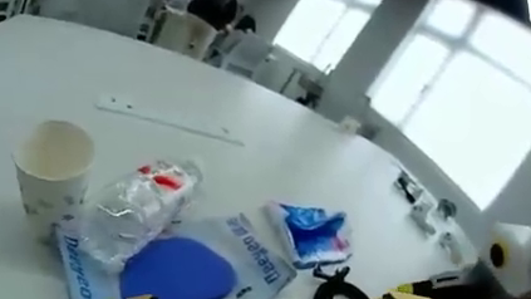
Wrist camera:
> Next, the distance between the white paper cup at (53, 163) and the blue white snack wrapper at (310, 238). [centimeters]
32.2
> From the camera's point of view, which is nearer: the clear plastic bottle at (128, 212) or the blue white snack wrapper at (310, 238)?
clear plastic bottle
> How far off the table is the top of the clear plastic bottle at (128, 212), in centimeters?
6.0
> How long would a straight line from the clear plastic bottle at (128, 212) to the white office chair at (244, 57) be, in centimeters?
293.9
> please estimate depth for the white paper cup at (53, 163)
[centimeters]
14.7
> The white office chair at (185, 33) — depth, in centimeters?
218.6
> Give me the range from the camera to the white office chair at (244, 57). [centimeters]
273.6
